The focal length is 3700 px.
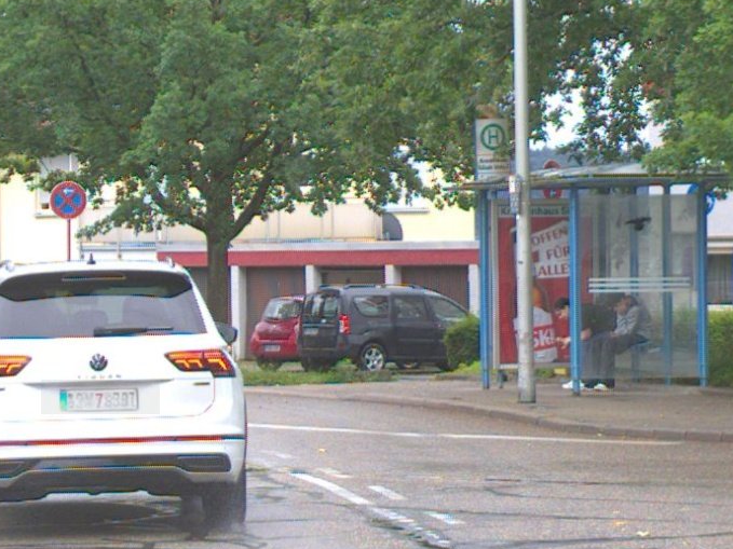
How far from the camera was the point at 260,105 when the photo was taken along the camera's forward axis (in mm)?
54757

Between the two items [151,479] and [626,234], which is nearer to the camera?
[151,479]

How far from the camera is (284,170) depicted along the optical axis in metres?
64.8

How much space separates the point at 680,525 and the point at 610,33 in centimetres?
2358

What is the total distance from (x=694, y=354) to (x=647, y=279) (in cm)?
166

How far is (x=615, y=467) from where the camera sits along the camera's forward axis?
28326 millimetres

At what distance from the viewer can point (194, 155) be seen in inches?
2189

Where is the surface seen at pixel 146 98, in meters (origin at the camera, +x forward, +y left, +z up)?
(59.93, 3.57, 2.83)

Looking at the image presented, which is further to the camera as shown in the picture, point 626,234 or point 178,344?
point 626,234

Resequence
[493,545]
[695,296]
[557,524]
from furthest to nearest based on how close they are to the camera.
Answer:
[695,296] → [557,524] → [493,545]

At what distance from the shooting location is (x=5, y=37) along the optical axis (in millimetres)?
56770

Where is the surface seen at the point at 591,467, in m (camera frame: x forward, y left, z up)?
(28.60, -1.73, -1.48)

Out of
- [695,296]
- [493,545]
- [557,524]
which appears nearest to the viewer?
[493,545]

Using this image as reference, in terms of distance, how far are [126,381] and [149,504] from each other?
2.48 ft

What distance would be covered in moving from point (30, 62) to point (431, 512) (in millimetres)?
34106

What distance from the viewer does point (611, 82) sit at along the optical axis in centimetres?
4738

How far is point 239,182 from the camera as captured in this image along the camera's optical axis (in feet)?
196

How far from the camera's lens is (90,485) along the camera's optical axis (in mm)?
21253

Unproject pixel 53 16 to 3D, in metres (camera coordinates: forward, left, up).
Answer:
(59.04, 5.00, 4.10)

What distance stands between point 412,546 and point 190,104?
34122mm

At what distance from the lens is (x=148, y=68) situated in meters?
58.0

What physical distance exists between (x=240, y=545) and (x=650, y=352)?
20708mm

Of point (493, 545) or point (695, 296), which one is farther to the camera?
point (695, 296)
